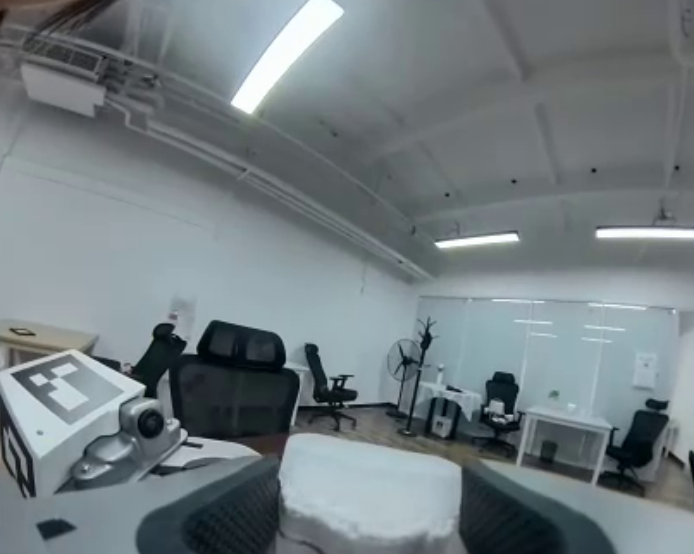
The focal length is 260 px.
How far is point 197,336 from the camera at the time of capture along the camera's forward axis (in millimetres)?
2693

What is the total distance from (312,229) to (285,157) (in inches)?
42.52

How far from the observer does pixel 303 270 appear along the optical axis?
3730mm

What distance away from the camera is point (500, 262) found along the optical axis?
13.639ft

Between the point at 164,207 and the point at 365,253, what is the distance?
3.056 metres

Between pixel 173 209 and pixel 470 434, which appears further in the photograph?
pixel 470 434

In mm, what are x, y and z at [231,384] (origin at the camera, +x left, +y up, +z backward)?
(453, -398, -900)

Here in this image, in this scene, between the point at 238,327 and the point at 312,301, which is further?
the point at 312,301

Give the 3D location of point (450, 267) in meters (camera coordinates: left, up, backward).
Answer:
(-1.992, 0.229, -4.857)

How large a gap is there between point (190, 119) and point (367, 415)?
487.1 centimetres

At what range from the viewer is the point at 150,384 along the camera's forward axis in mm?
1797

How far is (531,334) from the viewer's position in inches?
132.66

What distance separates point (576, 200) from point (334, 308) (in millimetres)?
3867

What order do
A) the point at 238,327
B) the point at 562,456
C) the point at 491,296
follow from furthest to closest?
the point at 491,296 → the point at 562,456 → the point at 238,327

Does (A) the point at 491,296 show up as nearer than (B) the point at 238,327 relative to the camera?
No

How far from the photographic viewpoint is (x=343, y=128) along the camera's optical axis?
3260 mm

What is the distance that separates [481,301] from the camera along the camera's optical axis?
4.170 meters

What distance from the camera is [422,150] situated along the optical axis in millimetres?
3312

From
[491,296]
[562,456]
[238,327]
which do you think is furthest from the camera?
[491,296]

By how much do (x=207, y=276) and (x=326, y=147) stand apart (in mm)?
2368

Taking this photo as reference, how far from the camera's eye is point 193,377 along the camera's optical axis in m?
0.832

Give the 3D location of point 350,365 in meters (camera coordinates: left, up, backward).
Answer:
(-0.049, -1.461, -4.110)

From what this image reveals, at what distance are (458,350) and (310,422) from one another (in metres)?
2.766
